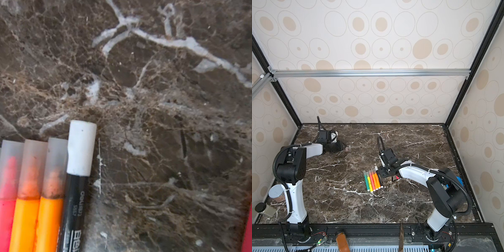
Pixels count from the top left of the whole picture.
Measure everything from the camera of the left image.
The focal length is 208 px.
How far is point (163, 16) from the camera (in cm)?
13.8
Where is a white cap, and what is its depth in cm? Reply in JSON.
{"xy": [82, 148], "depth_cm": 12.7}
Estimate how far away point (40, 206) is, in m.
0.131
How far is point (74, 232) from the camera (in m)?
0.127
